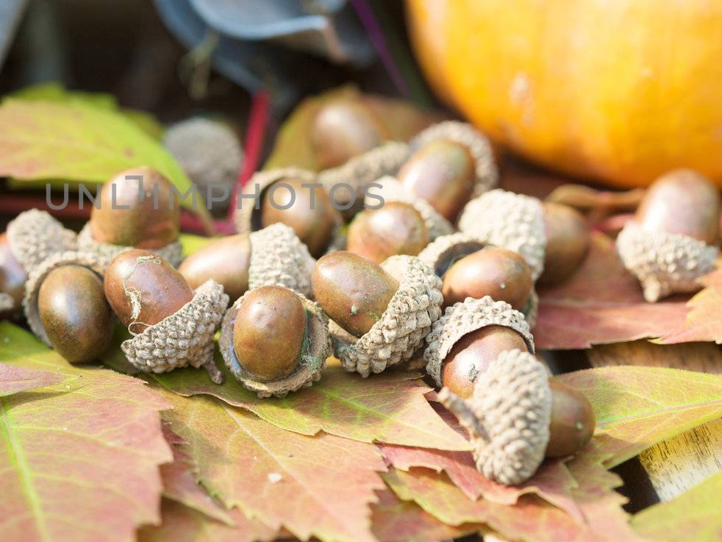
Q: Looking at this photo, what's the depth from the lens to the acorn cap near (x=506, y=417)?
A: Depth: 0.206 m.
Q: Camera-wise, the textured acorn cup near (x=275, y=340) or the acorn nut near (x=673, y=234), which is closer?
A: I'd say the textured acorn cup.
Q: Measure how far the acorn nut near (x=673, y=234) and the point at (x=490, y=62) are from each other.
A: 0.057 m
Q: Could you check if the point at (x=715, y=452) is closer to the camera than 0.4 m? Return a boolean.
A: True
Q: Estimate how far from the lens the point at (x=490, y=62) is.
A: Maybe 0.293 m.
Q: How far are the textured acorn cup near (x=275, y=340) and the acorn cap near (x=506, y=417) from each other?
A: Close to 0.035 m.
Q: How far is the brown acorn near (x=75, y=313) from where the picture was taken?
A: The depth is 0.231 m.
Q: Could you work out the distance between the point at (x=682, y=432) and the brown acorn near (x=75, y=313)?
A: Best guess: 0.094 m.
